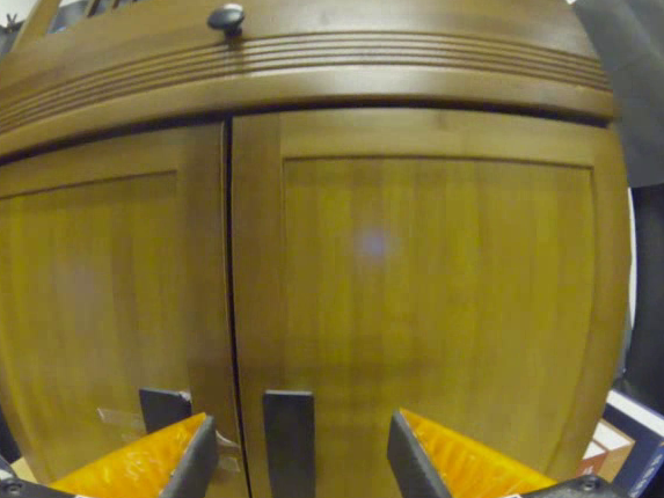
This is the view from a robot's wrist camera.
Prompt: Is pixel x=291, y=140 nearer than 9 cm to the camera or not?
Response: no

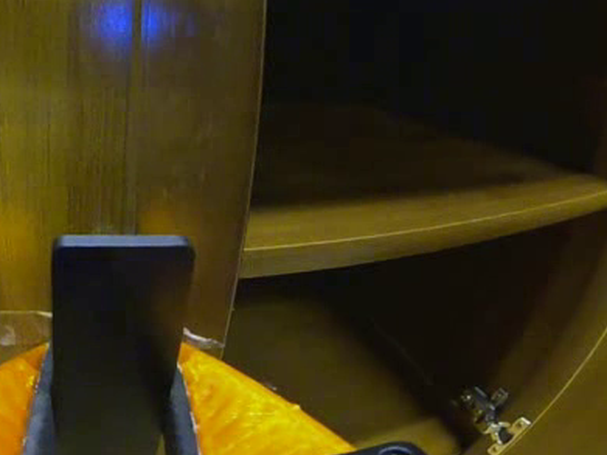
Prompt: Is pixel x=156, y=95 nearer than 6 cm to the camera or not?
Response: no

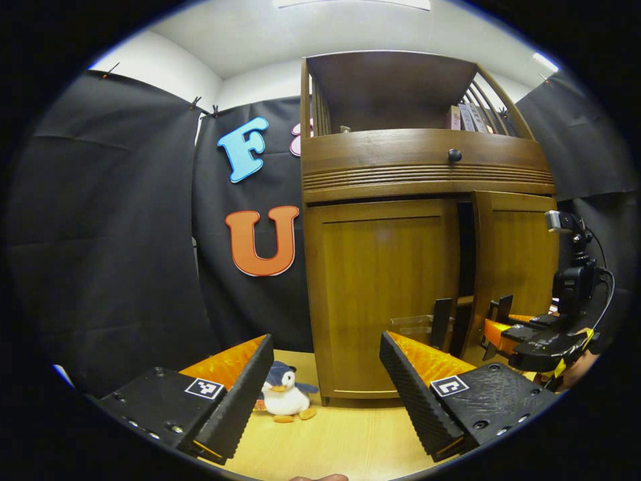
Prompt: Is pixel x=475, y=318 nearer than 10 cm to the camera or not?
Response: no

